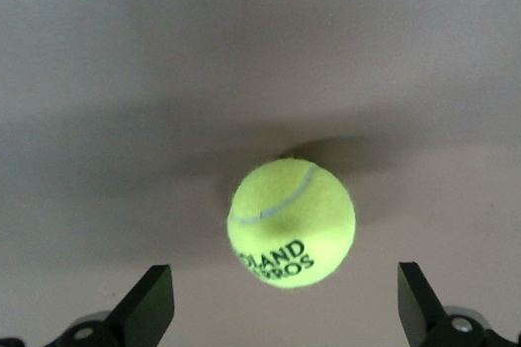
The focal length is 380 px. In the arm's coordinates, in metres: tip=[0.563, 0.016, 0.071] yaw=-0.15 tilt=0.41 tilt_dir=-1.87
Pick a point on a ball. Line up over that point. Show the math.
Ball: pixel (292, 225)
Going straight down, the gripper lands at: (289, 240)
Gap right in the image ≈ 0.001 m
Gap up in the image ≈ 0.005 m
Image right, in the arm's axes = (cos(yaw), sin(yaw)) = (cos(-0.15), sin(-0.15)) = (0.989, -0.149)
Image up, in the arm's axes = (-sin(yaw), cos(yaw)) = (0.149, 0.989)
Move = gap right * image right + gap up * image up = 0.001 * (0.989, -0.149) + 0.005 * (0.149, 0.989) = (0.002, 0.005) m
New position = tip + move = (0.563, 0.016) + (0.002, 0.005) = (0.565, 0.021) m
Distance to move = sqrt(0.002^2 + 0.005^2) = 0.005 m
Lined up before moving (within 0.02 m)? 0.005 < 0.02, so yes
